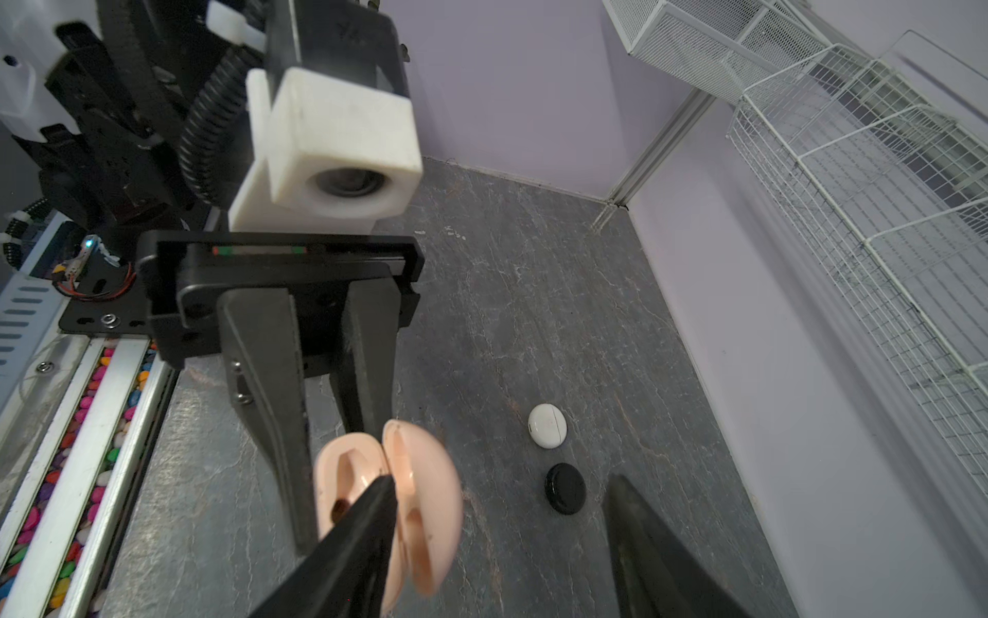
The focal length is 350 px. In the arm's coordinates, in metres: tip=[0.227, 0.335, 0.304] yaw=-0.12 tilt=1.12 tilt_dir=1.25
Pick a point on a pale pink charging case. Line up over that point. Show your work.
Pale pink charging case: pixel (355, 460)
Going straight down, the gripper lands at: (471, 503)
Offset right in the picture ≈ -0.037 m
Offset up in the picture ≈ 0.011 m
Picture right, in the arm's axes = (cos(yaw), sin(yaw)) = (cos(-0.12), sin(-0.12)) = (0.993, -0.120)
Picture up, in the arm's axes = (-sin(yaw), cos(yaw)) = (0.120, 0.993)
Move = offset right × picture right + offset up × picture up = -0.037 × (0.993, -0.120) + 0.011 × (0.120, 0.993) = (-0.035, 0.015) m
Goal = tip + move = (0.227, 0.335) + (-0.035, 0.015) = (0.192, 0.350) m
Distance to move = √((-0.035)² + 0.015²) = 0.038 m
Lined up before moving (within 0.02 m)? 0.038 ≥ 0.02, so no
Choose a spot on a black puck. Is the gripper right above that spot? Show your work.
Black puck: pixel (564, 479)
Going straight down, the gripper lands at: (471, 503)
Offset right in the picture ≈ 0.197 m
Offset up in the picture ≈ 0.055 m
Picture right, in the arm's axes = (cos(yaw), sin(yaw)) = (cos(-0.12), sin(-0.12)) = (0.993, -0.120)
Picture up, in the arm's axes = (-sin(yaw), cos(yaw)) = (0.120, 0.993)
Move = offset right × picture right + offset up × picture up = 0.197 × (0.993, -0.120) + 0.055 × (0.120, 0.993) = (0.202, 0.031) m
Goal = tip + move = (0.227, 0.335) + (0.202, 0.031) = (0.429, 0.366) m
Distance to move = √(0.202² + 0.031²) = 0.204 m
Lined up (within 0.02 m)? 0.204 ≥ 0.02, so no
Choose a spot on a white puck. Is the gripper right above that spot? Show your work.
White puck: pixel (547, 421)
Going straight down, the gripper lands at: (471, 503)
Offset right in the picture ≈ 0.181 m
Offset up in the picture ≈ 0.114 m
Picture right, in the arm's axes = (cos(yaw), sin(yaw)) = (cos(-0.12), sin(-0.12)) = (0.993, -0.120)
Picture up, in the arm's axes = (-sin(yaw), cos(yaw)) = (0.120, 0.993)
Move = offset right × picture right + offset up × picture up = 0.181 × (0.993, -0.120) + 0.114 × (0.120, 0.993) = (0.193, 0.091) m
Goal = tip + move = (0.227, 0.335) + (0.193, 0.091) = (0.420, 0.426) m
Distance to move = √(0.193² + 0.091²) = 0.213 m
Lined up (within 0.02 m)? 0.213 ≥ 0.02, so no
